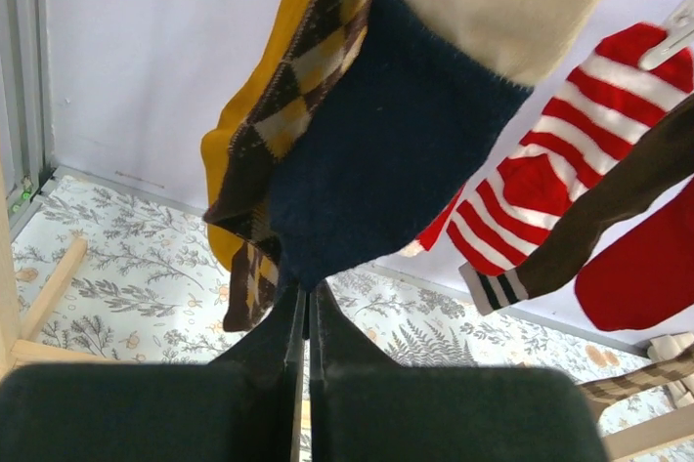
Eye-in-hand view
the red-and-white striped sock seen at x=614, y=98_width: 6.3 cm
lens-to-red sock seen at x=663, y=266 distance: 33.2 cm
